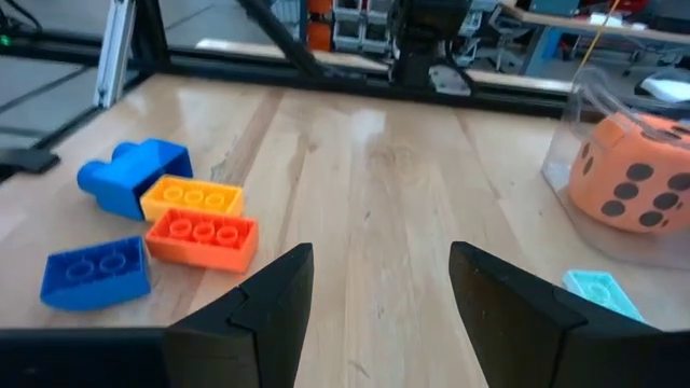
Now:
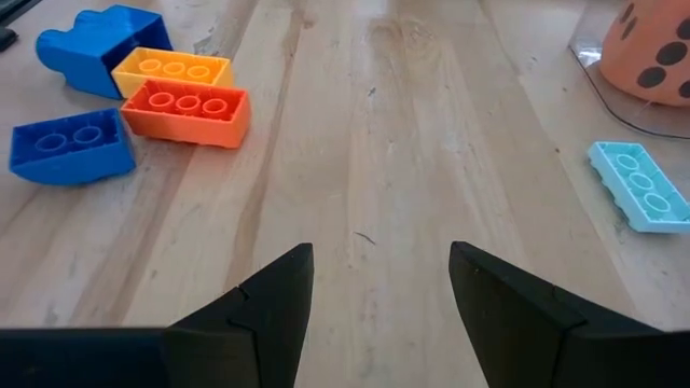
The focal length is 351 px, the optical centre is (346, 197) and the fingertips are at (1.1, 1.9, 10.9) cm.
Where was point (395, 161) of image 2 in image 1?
[388, 287]
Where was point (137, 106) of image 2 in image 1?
[159, 233]
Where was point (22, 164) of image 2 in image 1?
[51, 293]
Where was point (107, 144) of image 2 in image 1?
[129, 273]
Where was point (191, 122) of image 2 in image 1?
[205, 249]
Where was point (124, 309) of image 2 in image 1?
out of view
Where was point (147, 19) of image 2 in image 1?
[174, 152]
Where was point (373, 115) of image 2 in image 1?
[368, 240]
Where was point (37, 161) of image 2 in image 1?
[65, 289]
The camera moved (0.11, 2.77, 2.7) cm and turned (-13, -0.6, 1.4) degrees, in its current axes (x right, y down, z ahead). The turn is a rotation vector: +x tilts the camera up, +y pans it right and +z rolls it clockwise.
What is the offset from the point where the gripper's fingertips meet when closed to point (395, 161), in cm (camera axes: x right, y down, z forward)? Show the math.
In image 1: (388, 287)
Lens distortion: small
Without the rotation = (388, 287) rotated by (13, 0.6, -1.4) degrees = (392, 204)
Shift in y = 204 − 161 = 43 px
Pixels from centre = 204 − 197 = 7 px
Depth = (focal length × move down − pixels from centre × move ahead) ÷ shift = (351 × 2.77 − 7 × 2.7) ÷ 43 = (972.27 − 18.9) ÷ 43 = 953.37 ÷ 43 = 22.2 cm
Right of the camera = (x − centre x) × depth ÷ focal length = (395 − 346) × 22.2 ÷ 351 = 3.1 cm
Down from the camera = (y − centre y) × depth ÷ focal length = (161 − 197) × 22.2 ÷ 351 = -2.3 cm
Offset = (right, down, depth) − fingertips = (3.1, -2.3, 22.2) − (1.1, 1.9, 10.9) = (2.0, -4.2, 11.3) cm
Between the fingers? no
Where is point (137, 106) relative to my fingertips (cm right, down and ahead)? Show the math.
In image 1: (159, 233)
Lens distortion: small
Without the rotation = (159, 233) rotated by (13, 0.6, -1.4) degrees = (163, 158)
Shift in y = 158 − 106 = 52 px
Pixels from centre = 158 − 197 = -39 px
Depth = (focal length × move down − pixels from centre × move ahead) ÷ shift = (351 × 2.77 − (-39) × 2.7) ÷ 52 = (972.27 − (-105.3)) ÷ 52 = 1077.57 ÷ 52 = 20.7 cm
Right of the camera ≈ -12.4 cm
Down from the camera ≈ -5.5 cm
Offset = (right, down, depth) − fingertips = (-12.4, -5.5, 20.7) − (1.1, 1.9, 10.9) = (-13.5, -7.4, 9.8) cm
Between the fingers? no
